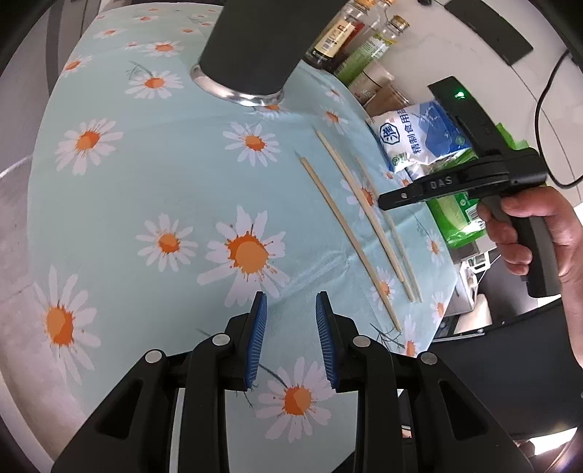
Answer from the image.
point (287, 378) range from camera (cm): 13
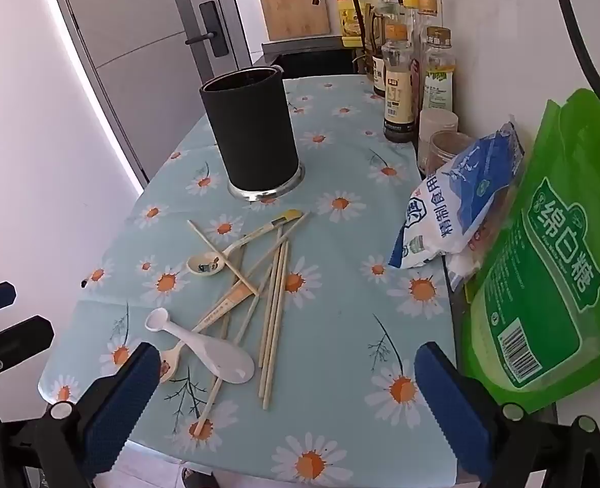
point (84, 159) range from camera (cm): 137
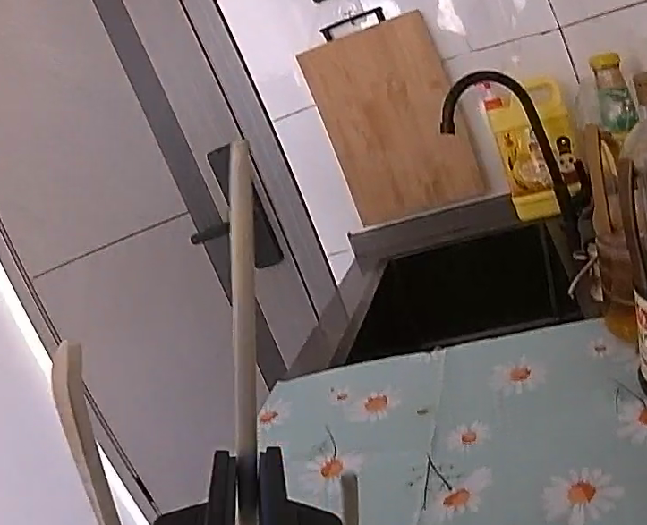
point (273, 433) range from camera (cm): 58
